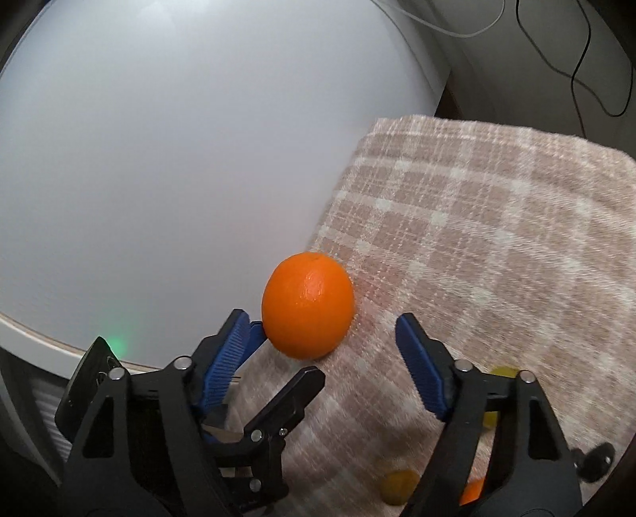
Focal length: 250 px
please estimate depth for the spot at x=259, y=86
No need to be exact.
about 167 mm
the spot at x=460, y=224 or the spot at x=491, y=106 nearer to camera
the spot at x=460, y=224
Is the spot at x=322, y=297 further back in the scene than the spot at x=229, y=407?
no
